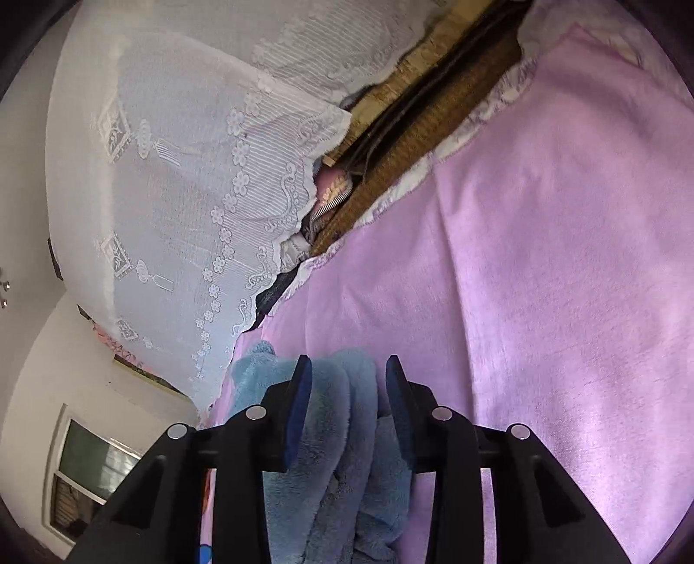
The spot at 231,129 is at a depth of 35.2 cm.
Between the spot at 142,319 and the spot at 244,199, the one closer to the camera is the spot at 244,199.
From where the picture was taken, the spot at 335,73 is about 27.7 cm away.
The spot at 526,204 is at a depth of 13.2 cm.
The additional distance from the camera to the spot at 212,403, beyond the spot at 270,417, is 97.3 cm.
